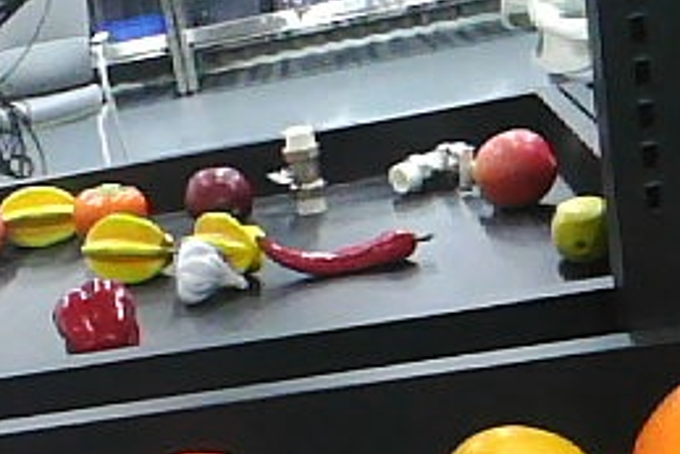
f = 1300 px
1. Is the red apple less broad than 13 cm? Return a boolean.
True
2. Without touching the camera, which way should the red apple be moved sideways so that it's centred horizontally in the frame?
Left
